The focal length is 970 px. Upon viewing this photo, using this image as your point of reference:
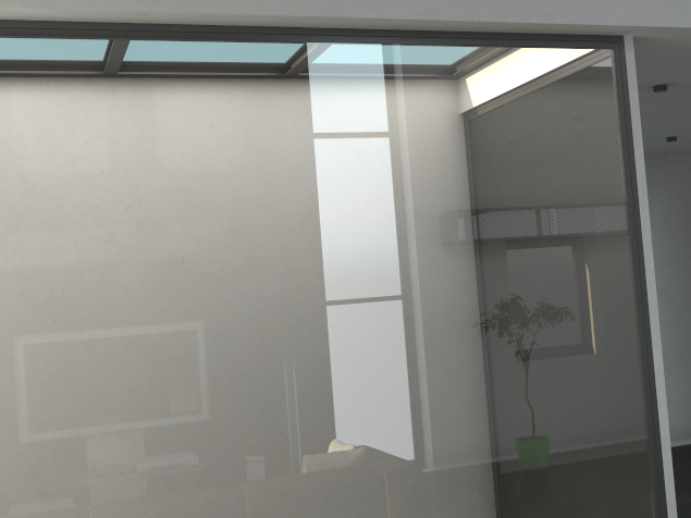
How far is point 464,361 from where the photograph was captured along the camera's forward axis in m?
4.06

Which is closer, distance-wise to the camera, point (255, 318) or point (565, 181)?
point (255, 318)

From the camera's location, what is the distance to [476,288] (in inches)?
161

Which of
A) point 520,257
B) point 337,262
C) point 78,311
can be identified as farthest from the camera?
point 520,257

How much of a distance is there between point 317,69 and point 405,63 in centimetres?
39

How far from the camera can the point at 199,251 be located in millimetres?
3743

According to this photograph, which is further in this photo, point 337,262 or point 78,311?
point 337,262

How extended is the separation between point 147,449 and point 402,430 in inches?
40.1

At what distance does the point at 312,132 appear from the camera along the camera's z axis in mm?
3915

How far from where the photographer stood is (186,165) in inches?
148

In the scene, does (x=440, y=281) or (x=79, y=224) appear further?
(x=440, y=281)

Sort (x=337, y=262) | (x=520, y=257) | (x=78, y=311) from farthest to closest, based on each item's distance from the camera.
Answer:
(x=520, y=257) → (x=337, y=262) → (x=78, y=311)

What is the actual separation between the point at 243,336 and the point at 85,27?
131 centimetres

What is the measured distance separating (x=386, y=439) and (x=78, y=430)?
120cm

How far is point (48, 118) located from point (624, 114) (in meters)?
2.51

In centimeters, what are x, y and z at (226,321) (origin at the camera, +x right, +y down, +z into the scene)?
(-46, 24, 376)

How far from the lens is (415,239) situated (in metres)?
4.02

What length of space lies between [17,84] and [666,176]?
6789 millimetres

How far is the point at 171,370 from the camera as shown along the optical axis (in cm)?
368

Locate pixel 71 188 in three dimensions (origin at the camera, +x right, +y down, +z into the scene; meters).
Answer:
(-1.01, -0.26, 3.61)

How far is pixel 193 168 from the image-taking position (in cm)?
375

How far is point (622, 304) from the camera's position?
432cm

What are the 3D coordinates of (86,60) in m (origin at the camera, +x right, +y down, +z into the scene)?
(-0.97, -0.75, 3.66)
